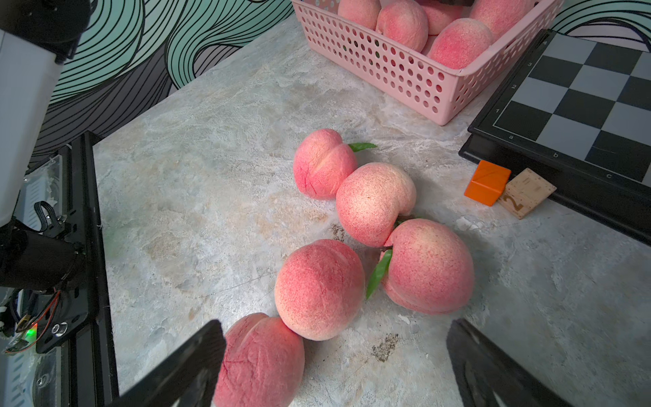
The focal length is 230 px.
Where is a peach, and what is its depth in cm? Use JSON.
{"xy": [322, 278], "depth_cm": 17.3}
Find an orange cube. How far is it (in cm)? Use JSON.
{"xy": [487, 185], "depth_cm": 22.8}
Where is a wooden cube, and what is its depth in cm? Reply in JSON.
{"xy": [527, 190], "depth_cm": 21.7}
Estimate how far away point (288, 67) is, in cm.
43.6
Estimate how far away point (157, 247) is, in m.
0.317
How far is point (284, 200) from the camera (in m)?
0.306
